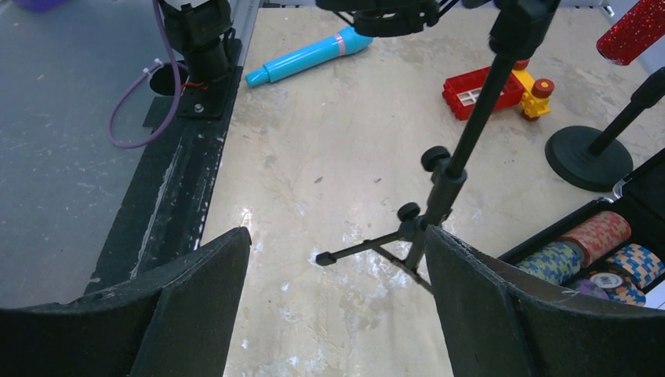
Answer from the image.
Relative to my fingertips, how far to the side is the red glitter microphone? Use mm. Digits only. Count right as positive.

+286

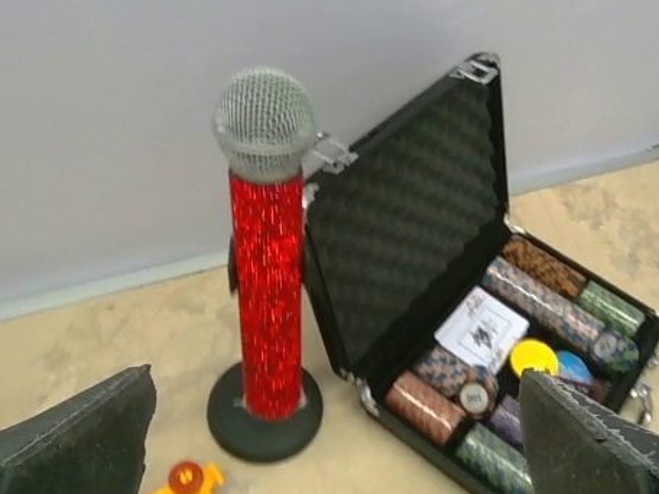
Relative to my fingertips, how far to the side is the red glitter microphone? Use mm. Digits only. Count right as positive.

-62

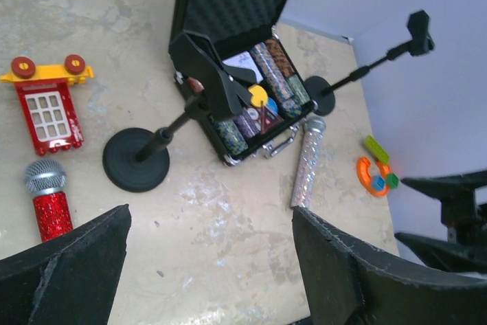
Relative to my fingertips, how far to the side is the red glitter microphone? Use mm. Digits only. Use signs: + is right.

-227

